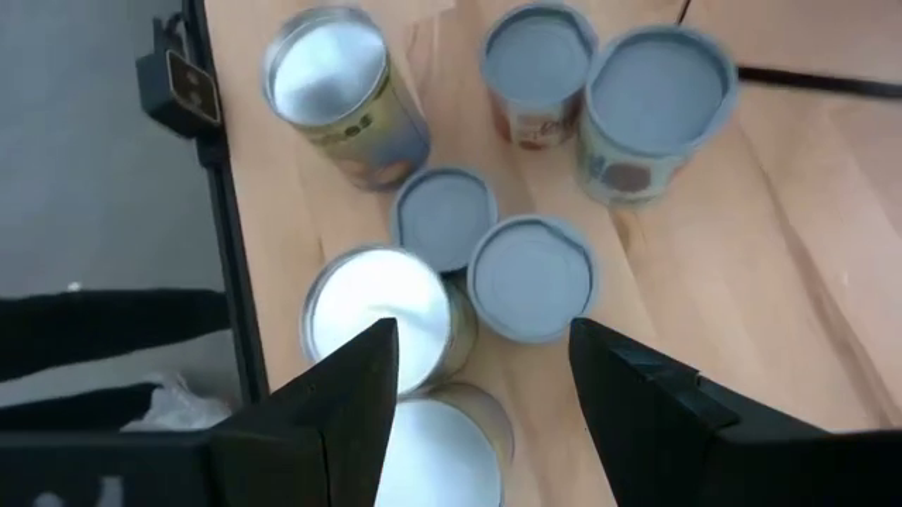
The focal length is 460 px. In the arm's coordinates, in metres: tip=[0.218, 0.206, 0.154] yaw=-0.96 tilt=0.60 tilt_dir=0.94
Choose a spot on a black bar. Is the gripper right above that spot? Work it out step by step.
Black bar: at (753, 75)
Where the gripper would land: (521, 343)
Gap right in the picture ≈ 0.145 m
Gap up in the picture ≈ 0.165 m
Picture right, in the arm's axes = (cos(yaw), sin(yaw)) = (cos(-0.96), sin(-0.96)) = (0.574, -0.819)
Picture up, in the arm's axes = (-sin(yaw), cos(yaw)) = (0.819, 0.574)
Move = gap right * picture right + gap up * picture up = 0.145 * (0.574, -0.819) + 0.165 * (0.819, 0.574) = (0.218, -0.024) m
Goal = tip + move = (0.218, 0.206) + (0.218, -0.024) = (0.436, 0.182) m
Length of the move = sqrt(0.218^2 + (-0.024)^2) = 0.219 m
Lined up (within 0.02 m)? 0.219 >= 0.02, so no
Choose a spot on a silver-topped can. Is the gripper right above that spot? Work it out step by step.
Silver-topped can: at (663, 85)
Where the gripper would land: (521, 343)
Gap right in the picture ≈ 0.071 m
Gap up in the picture ≈ 0.119 m
Picture right, in the arm's axes = (cos(yaw), sin(yaw)) = (cos(-0.96), sin(-0.96)) = (0.574, -0.819)
Picture up, in the arm's axes = (-sin(yaw), cos(yaw)) = (0.819, 0.574)
Move = gap right * picture right + gap up * picture up = 0.071 * (0.574, -0.819) + 0.119 * (0.819, 0.574) = (0.138, 0.010) m
Goal = tip + move = (0.218, 0.206) + (0.138, 0.010) = (0.356, 0.216) m
Length of the move = sqrt(0.138^2 + 0.010^2) = 0.138 m
Lined up (within 0.02 m)? 0.138 >= 0.02, so no
